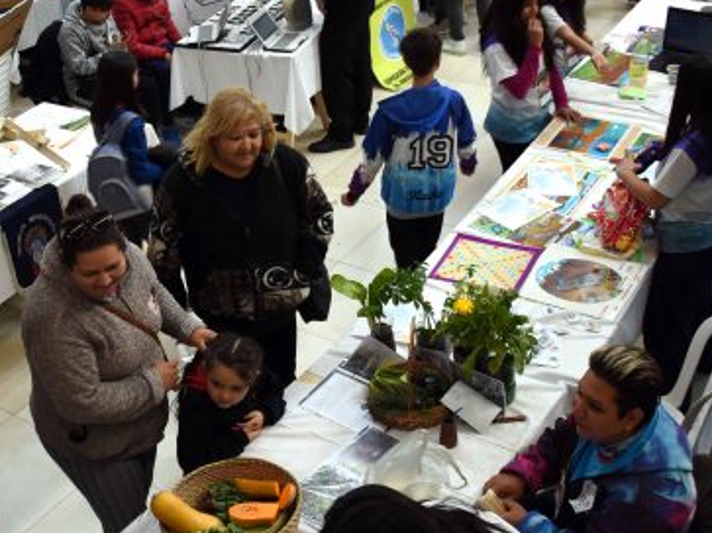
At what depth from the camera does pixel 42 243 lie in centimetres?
437

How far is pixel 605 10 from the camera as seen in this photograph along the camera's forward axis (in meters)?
7.72

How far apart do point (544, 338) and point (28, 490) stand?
6.59ft

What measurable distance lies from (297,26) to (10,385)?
2.69m

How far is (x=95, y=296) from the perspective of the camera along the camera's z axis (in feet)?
8.53

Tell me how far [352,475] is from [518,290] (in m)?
1.04

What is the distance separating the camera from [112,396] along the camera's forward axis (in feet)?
8.79

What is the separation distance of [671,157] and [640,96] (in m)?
1.35

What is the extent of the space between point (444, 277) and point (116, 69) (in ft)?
4.80

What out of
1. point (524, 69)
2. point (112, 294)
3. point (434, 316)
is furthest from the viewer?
point (524, 69)

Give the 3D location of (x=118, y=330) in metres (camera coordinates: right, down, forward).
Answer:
(-0.64, 0.17, 2.68)

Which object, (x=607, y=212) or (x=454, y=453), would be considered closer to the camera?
(x=454, y=453)

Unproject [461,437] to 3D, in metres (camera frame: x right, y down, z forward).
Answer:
(0.29, 0.48, 2.90)

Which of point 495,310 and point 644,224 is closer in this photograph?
point 495,310

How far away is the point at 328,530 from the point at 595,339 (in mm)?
1421

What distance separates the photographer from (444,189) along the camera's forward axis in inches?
156

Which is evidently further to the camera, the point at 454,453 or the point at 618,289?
the point at 618,289

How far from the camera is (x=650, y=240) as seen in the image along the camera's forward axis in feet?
12.2

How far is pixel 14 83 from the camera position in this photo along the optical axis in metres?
7.22

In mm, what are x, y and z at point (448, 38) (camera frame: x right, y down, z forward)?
(660, -1653, 7351)

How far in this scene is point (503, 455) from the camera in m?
2.84

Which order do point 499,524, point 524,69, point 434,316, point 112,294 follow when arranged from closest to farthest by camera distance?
point 499,524
point 112,294
point 434,316
point 524,69

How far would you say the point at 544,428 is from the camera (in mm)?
2985
